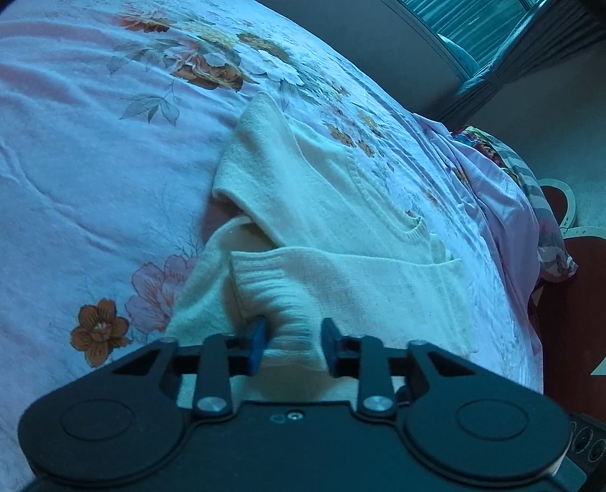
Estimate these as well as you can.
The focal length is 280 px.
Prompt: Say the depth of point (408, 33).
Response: 48.8 in

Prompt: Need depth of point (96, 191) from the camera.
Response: 5.7 in

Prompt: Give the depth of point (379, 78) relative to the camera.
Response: 58.6 in

